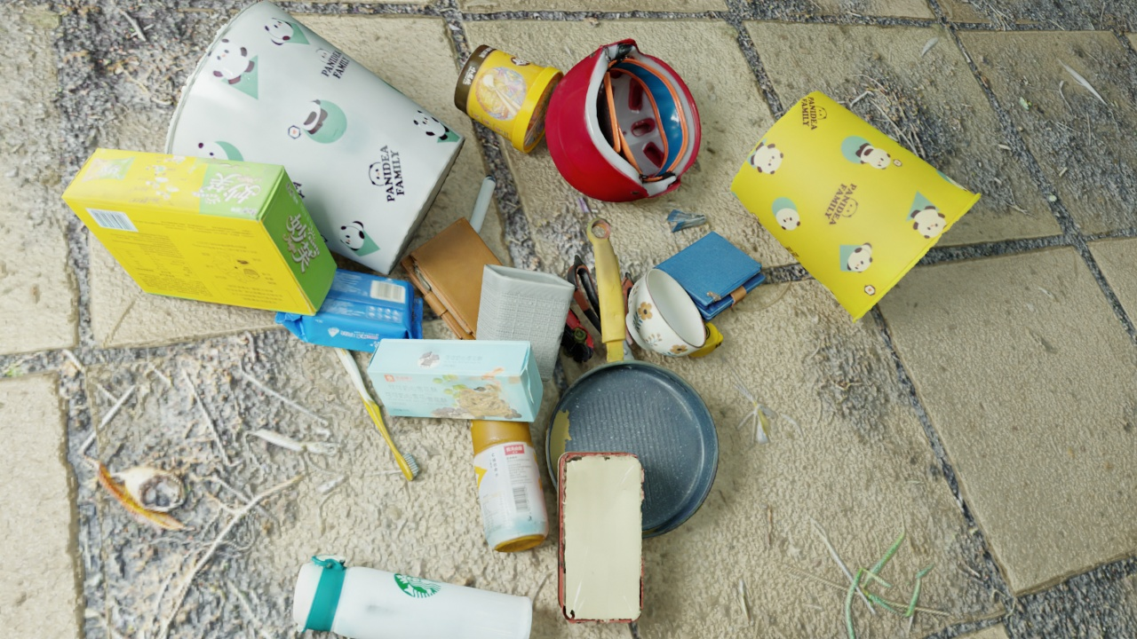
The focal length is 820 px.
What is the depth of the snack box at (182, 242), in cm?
81.7
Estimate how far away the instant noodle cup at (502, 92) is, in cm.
109.5
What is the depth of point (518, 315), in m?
0.879
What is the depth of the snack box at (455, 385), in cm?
86.2
